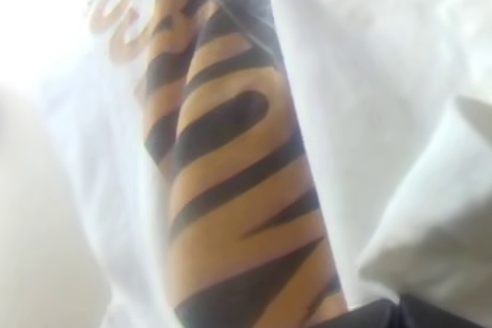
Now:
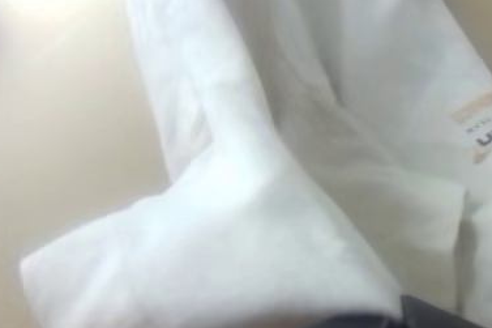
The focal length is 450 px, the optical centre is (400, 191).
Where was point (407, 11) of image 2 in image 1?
out of view
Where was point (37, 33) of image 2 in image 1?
[34, 71]
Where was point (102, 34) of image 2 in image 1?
[91, 34]
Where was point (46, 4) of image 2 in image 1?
[36, 46]
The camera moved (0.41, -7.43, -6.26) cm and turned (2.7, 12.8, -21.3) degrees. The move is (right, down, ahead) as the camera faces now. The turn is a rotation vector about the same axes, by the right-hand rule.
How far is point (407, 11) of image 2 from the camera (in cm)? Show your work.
Match in image 1: out of view, so can't triangulate
Depth by eye ≈ 28.5 cm
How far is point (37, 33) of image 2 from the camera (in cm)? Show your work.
Match in image 1: (34, 71)
Lens distortion: too large to triangulate
Depth by eye ≈ 28.6 cm
